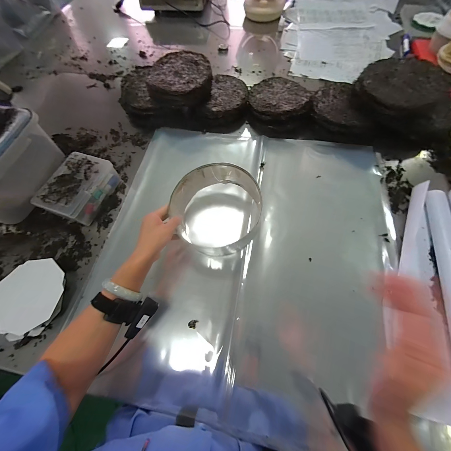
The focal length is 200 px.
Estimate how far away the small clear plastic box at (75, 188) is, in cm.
53.7
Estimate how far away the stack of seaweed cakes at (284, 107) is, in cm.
65.2
